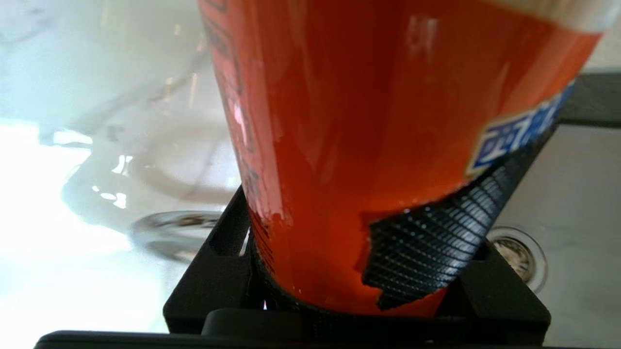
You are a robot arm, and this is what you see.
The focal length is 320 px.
Input: Let me know the depth of the point at (x=122, y=142). Answer in inches.
Output: 15 inches
Input: Distance of the point at (x=510, y=216) from camera < 10 inches? Reply YES or NO.
Output: NO
Input: Is the point at (x=135, y=59) at less than 20 inches from the camera? Reply YES or NO.
Output: YES
Input: So how far away from us is the point at (x=138, y=104) in this picture? Answer in inches.
Output: 15 inches
Input: Depth ordering question: the point at (x=125, y=266) in front of the point at (x=90, y=63) relative to the camera? Reply YES or NO.
Output: NO
